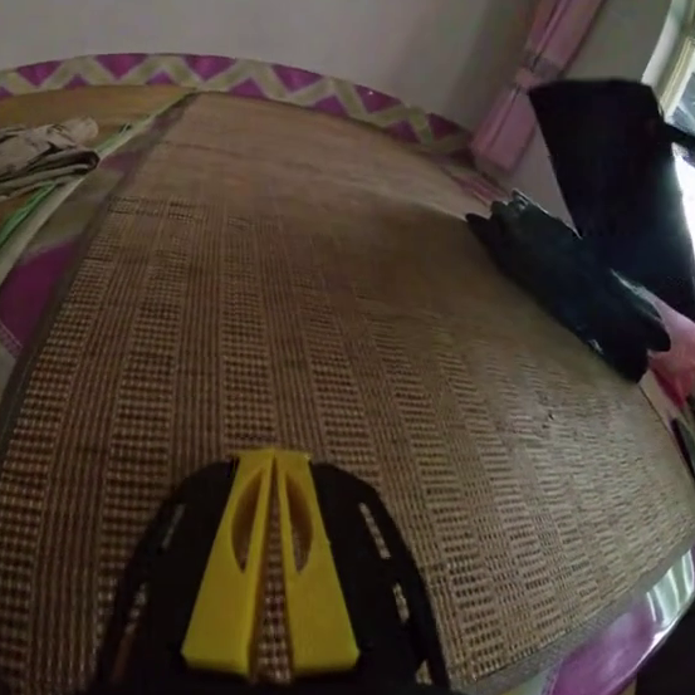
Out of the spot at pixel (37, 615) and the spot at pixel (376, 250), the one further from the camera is the spot at pixel (376, 250).
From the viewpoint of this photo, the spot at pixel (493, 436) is 36.0 centimetres away.
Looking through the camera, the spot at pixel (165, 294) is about 32.8 centimetres away.
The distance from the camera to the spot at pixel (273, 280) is 40.6 centimetres.
